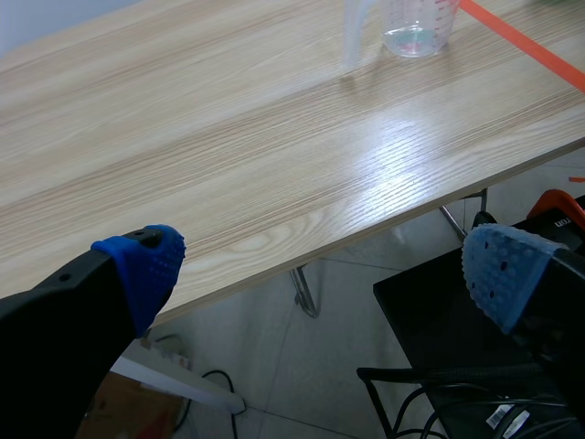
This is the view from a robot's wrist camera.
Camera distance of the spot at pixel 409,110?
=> Close to 370mm.
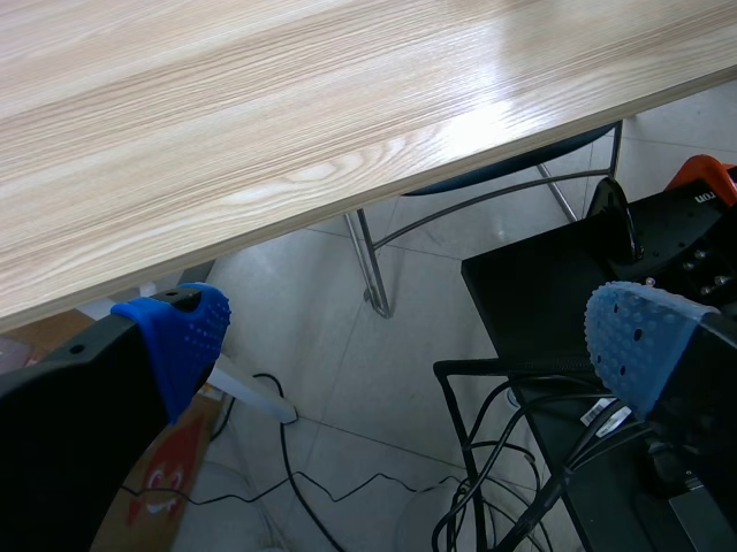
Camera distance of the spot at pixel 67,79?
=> Close to 404mm.
